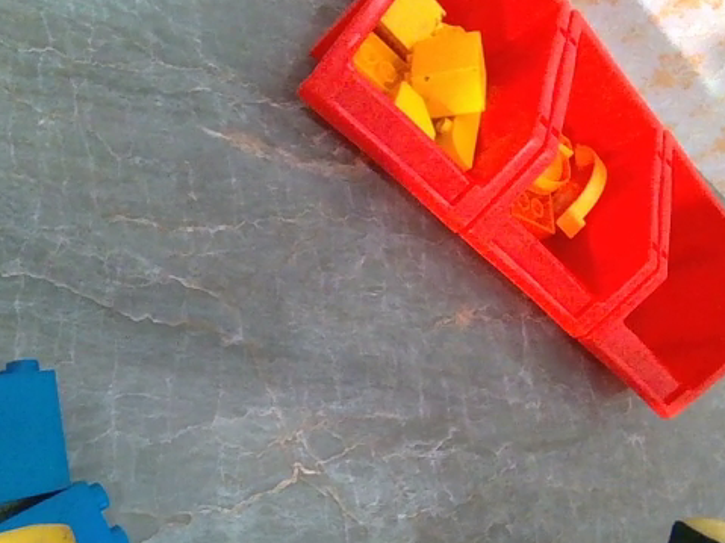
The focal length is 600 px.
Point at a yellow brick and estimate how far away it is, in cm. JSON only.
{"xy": [448, 71], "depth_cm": 33.6}
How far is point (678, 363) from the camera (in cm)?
45.9
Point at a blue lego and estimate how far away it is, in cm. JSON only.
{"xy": [0, 424], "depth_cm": 17.9}
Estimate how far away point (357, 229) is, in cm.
33.3
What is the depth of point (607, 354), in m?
0.407
